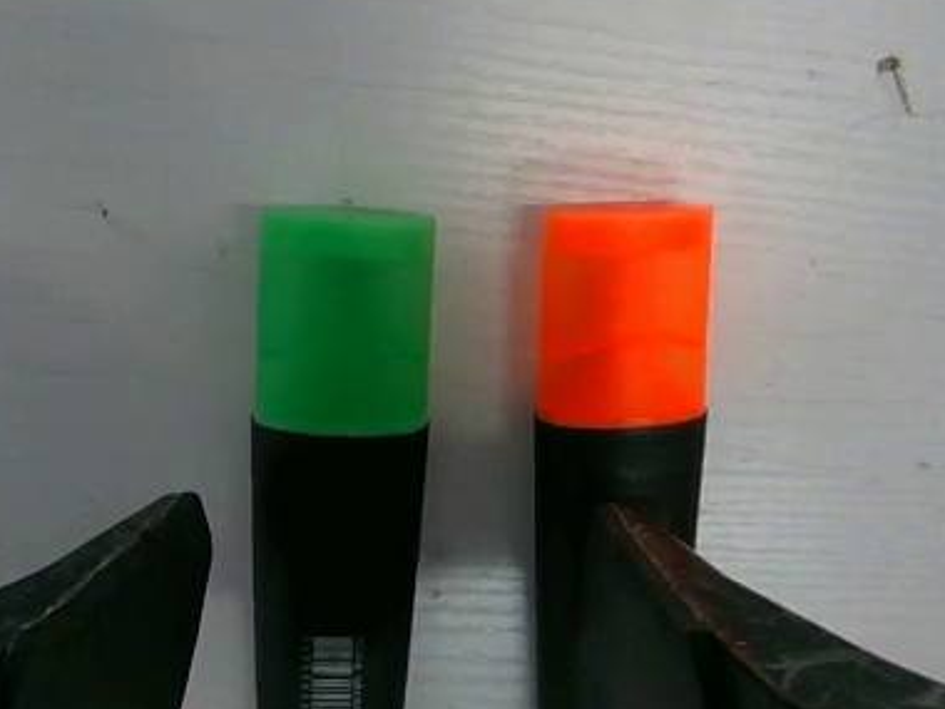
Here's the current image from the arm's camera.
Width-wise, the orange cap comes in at 26 millimetres.
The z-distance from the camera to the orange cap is 144 millimetres.
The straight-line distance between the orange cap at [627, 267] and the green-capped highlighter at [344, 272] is 42 millimetres.
